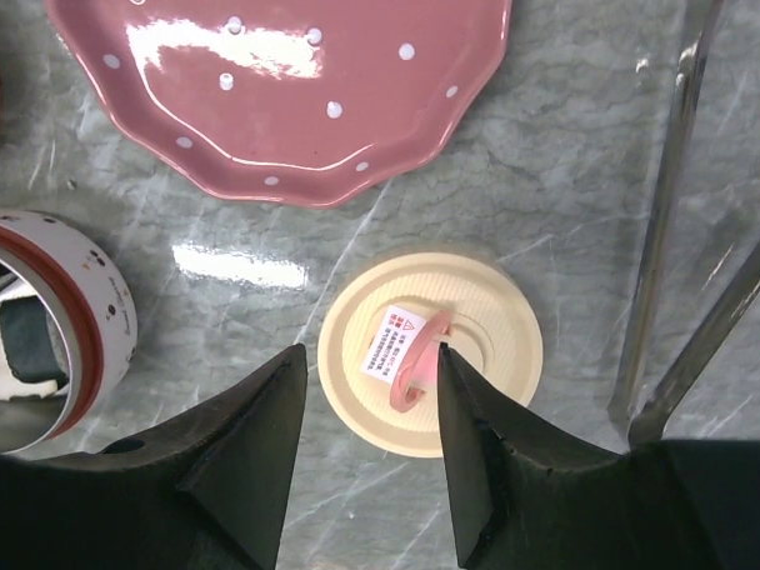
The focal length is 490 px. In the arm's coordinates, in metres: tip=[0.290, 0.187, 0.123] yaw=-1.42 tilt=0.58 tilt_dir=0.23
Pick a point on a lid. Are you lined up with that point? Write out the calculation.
Lid: at (420, 300)
Going straight down, the gripper lands at: (388, 278)
Gap right in the picture ≈ 0.015 m
Gap up in the picture ≈ -0.012 m
Picture right, in the arm's axes = (cos(yaw), sin(yaw)) = (cos(-1.42), sin(-1.42)) = (0.150, -0.989)
Picture up, in the arm's axes = (-sin(yaw), cos(yaw)) = (0.989, 0.150)
Move = gap right × picture right + gap up × picture up = 0.015 × (0.150, -0.989) + (-0.012) × (0.989, 0.150) = (-0.010, -0.017) m
Goal = tip + move = (0.290, 0.187) + (-0.010, -0.017) = (0.280, 0.170) m
Distance to move = √((-0.010)² + (-0.017)²) = 0.01972 m
Lined up (within 0.02 m)? 0.01972 < 0.02, so yes
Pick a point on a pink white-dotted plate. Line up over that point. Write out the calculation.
Pink white-dotted plate: at (298, 103)
Going straight down, the gripper lands at: (388, 278)
Gap right in the picture ≈ -0.042 m
Gap up in the picture ≈ 0.081 m
Picture right, in the arm's axes = (cos(yaw), sin(yaw)) = (cos(-1.42), sin(-1.42)) = (0.150, -0.989)
Picture up, in the arm's axes = (-sin(yaw), cos(yaw)) = (0.989, 0.150)
Move = gap right × picture right + gap up × picture up = -0.042 × (0.150, -0.989) + 0.081 × (0.989, 0.150) = (0.074, 0.054) m
Goal = tip + move = (0.290, 0.187) + (0.074, 0.054) = (0.364, 0.241) m
Distance to move = √(0.074² + 0.054²) = 0.092 m
Lined up before moving (within 0.02 m)? 0.092 ≥ 0.02, so no
